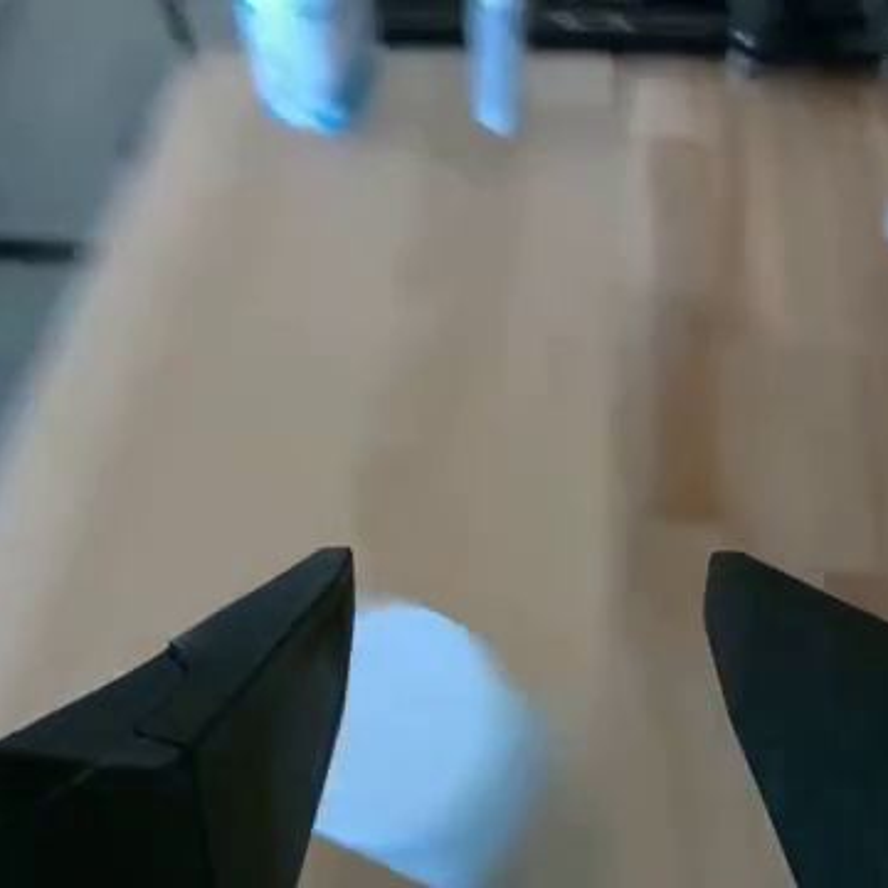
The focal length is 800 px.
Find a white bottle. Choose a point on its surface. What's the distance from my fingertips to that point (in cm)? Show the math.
Where the fingertips would meet: pixel (548, 590), depth ≈ 11.0 cm
White bottle: pixel (307, 38), depth ≈ 29.6 cm
Ahead = object depth - fingertip depth = 29.6 - 11.0 = 18.6 cm
Right of the fingertips ≈ -7.2 cm
Down from the fingertips ≈ -17.3 cm
Straight-line distance = sqrt(ahead^2 + right^2 + down^2) = sqrt(18.6^2 + (-7.2)^2 + (-17.3)^2) = 26.4 cm
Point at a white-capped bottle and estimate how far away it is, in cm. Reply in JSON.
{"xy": [504, 109], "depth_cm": 31.6}
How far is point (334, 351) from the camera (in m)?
0.273
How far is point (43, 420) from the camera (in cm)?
26.5
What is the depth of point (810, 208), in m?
0.506
